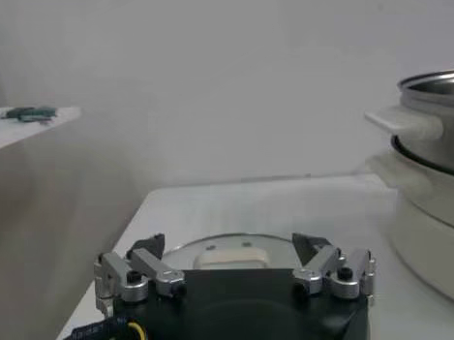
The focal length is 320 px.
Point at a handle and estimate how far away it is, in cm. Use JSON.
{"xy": [408, 124], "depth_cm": 31.1}
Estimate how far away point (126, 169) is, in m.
0.74
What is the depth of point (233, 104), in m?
0.67
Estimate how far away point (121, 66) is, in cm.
66.4
